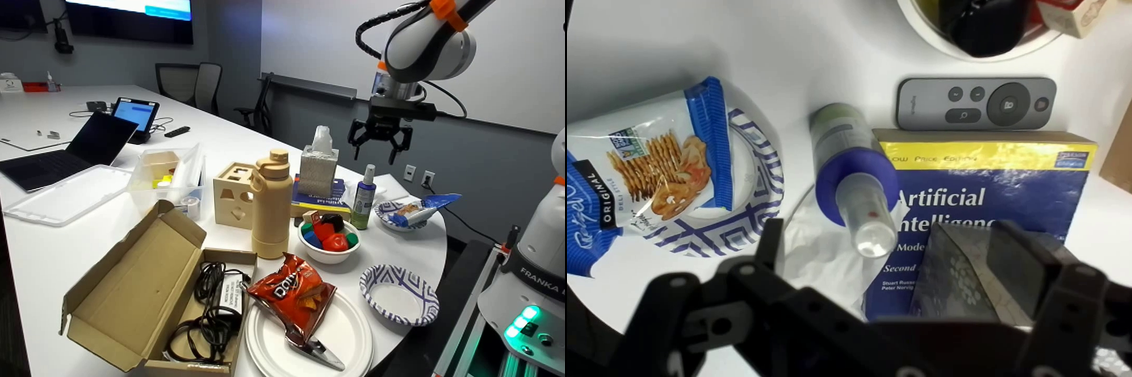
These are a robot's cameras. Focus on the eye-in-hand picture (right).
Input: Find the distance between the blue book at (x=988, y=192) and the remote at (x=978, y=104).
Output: approx 7.7 centimetres
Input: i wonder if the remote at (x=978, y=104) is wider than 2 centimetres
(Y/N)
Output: Y.
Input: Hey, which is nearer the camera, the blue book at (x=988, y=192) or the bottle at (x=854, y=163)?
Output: That's the bottle.
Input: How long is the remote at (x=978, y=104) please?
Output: Probably 13.9 centimetres.
